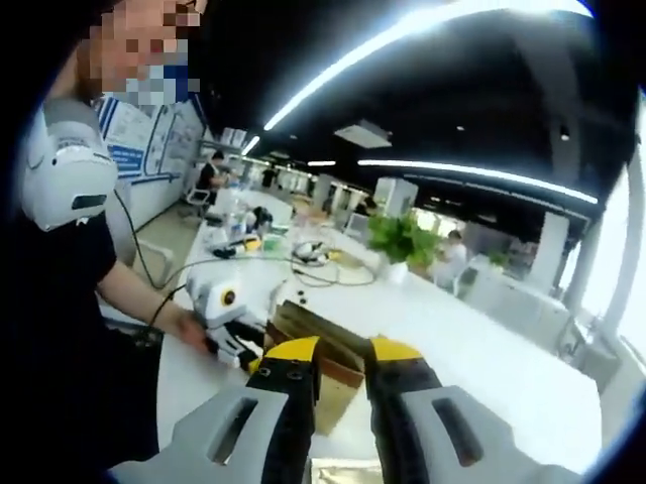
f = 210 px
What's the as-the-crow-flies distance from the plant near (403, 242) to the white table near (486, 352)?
0.57 m.
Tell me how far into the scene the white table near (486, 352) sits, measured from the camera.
0.51 m.
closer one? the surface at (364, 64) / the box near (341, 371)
The box near (341, 371).
